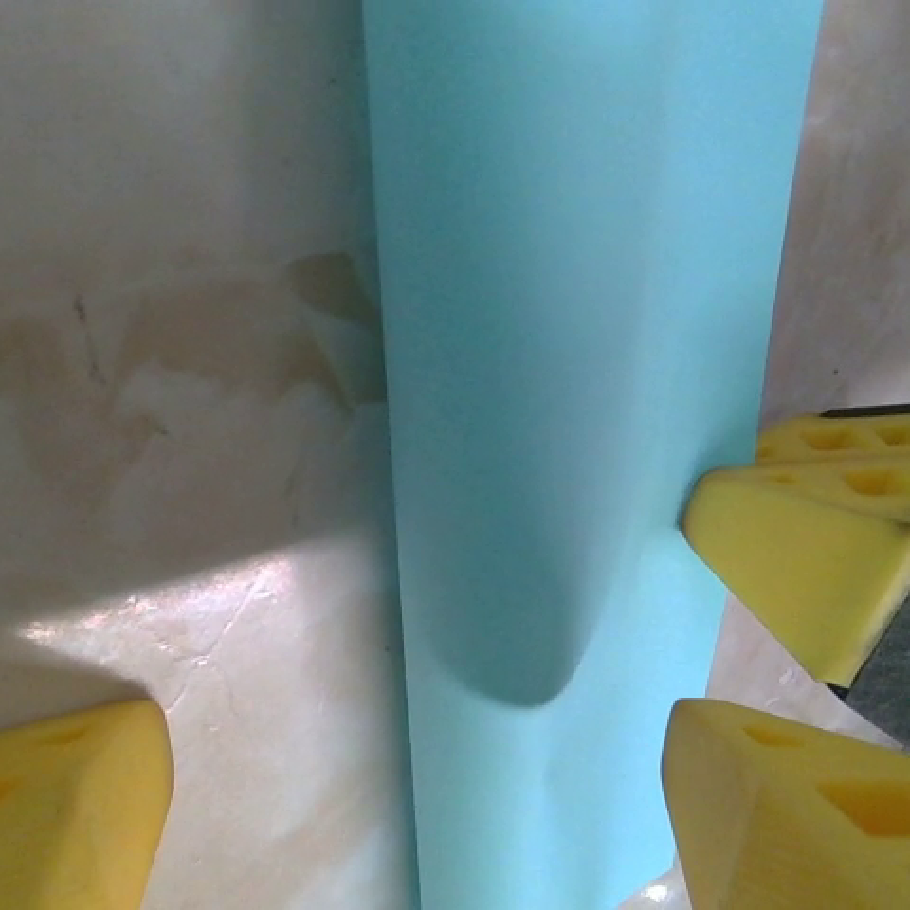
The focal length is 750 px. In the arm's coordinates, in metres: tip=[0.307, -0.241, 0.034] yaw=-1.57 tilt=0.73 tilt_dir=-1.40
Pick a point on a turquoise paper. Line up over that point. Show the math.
Turquoise paper: pixel (586, 156)
Spot straight below the gripper: (322, 662)
Gap right in the image ≈ 0.028 m
Gap up in the image ≈ 0.069 m
Image right, in the arm's axes = (cos(yaw), sin(yaw)) = (cos(-1.57), sin(-1.57)) = (0.001, -1.000)
Image up, in the arm's axes = (-sin(yaw), cos(yaw)) = (1.000, 0.001)
Move = gap right × image right + gap up × image up = 0.028 × (0.001, -1.000) + 0.069 × (1.000, 0.001) = (0.069, -0.028) m
New position = tip + move = (0.307, -0.241) + (0.069, -0.028) = (0.376, -0.269) m
Distance to move = √(0.069² + (-0.028)²) = 0.074 m
Lined up to begin with (within 0.02 m)? 0.074 ≥ 0.02, so no
